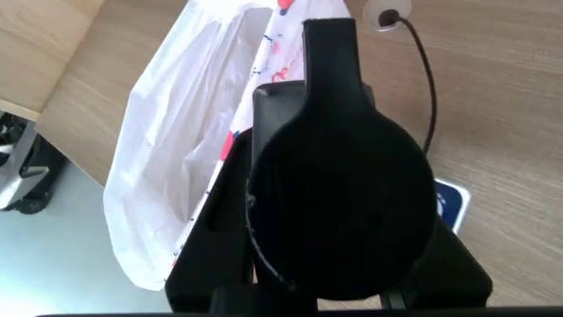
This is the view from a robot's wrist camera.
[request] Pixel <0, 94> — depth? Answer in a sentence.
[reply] Pixel <0, 94> is at a depth of 56.6cm.
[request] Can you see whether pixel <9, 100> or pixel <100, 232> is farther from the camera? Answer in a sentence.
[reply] Measured from the camera, the farther of pixel <9, 100> and pixel <100, 232> is pixel <100, 232>.
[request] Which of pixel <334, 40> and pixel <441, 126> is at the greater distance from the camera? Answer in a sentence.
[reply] In this photo, of pixel <334, 40> and pixel <441, 126>, the more distant one is pixel <441, 126>.
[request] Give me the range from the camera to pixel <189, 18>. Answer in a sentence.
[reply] The depth at pixel <189, 18> is 35.0cm.
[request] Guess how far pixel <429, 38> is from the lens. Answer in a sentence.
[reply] The distance from the camera to pixel <429, 38> is 35.1cm.
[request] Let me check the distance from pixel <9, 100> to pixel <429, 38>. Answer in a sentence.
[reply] The direct distance between pixel <9, 100> and pixel <429, 38> works out to 73.7cm.
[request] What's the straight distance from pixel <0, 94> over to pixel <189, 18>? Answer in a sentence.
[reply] The distance from pixel <0, 94> to pixel <189, 18> is 48.0cm.
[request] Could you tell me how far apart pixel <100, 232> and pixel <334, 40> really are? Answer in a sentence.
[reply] Measured point to point, pixel <100, 232> and pixel <334, 40> are 167.9cm apart.
